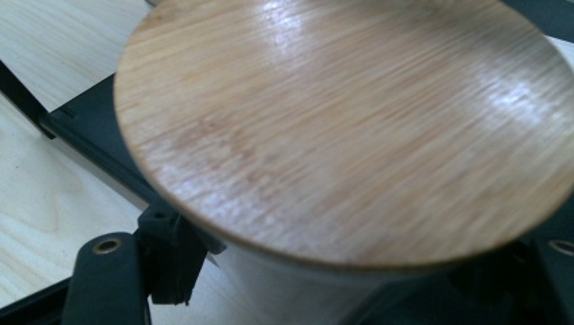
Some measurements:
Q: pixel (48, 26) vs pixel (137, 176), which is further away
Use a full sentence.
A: For pixel (48, 26) versus pixel (137, 176), the deeper object is pixel (48, 26).
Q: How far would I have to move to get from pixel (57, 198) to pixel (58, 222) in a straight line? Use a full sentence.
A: The direct distance between pixel (57, 198) and pixel (58, 222) works out to 1.6 cm.
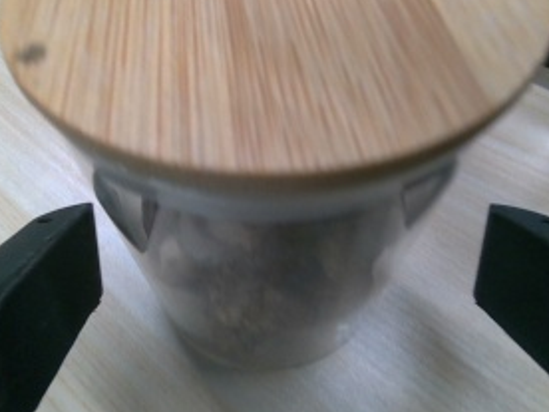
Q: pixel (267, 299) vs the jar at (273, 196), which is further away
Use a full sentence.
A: For pixel (267, 299) versus the jar at (273, 196), the deeper object is pixel (267, 299).
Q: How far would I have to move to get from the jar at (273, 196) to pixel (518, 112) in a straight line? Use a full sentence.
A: The direct distance between the jar at (273, 196) and pixel (518, 112) works out to 15.2 cm.
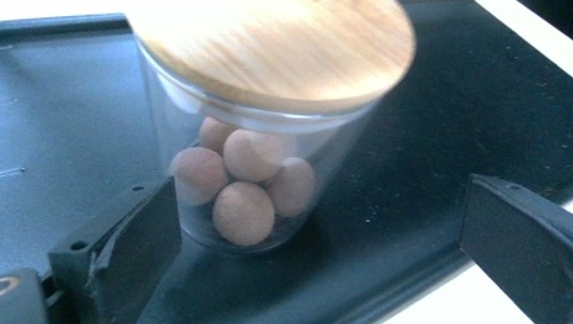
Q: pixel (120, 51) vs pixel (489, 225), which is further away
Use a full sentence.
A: For pixel (120, 51) versus pixel (489, 225), the deeper object is pixel (120, 51).
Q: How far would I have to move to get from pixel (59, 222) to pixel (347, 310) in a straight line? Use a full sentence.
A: The direct distance between pixel (59, 222) and pixel (347, 310) works out to 11.4 cm.
